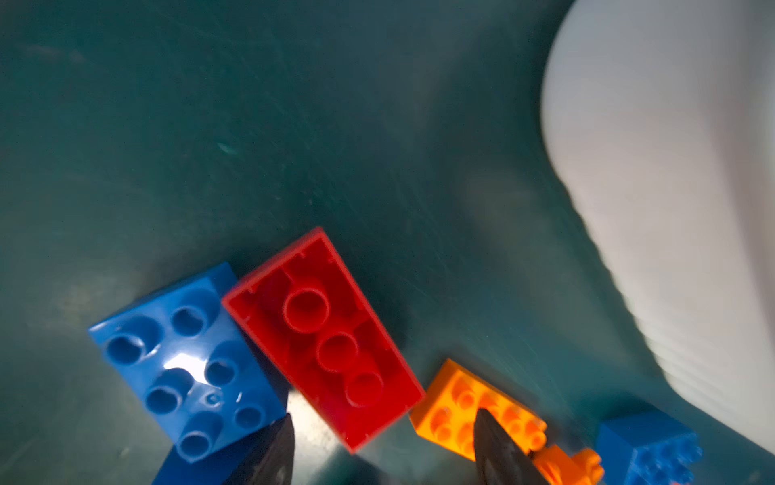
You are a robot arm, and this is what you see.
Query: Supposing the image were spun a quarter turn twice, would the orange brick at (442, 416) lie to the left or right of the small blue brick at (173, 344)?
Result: left
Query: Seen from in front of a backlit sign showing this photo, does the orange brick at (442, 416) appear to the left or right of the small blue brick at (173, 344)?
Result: right
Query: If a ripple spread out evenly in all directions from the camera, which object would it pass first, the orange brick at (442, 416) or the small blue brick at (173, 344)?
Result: the small blue brick
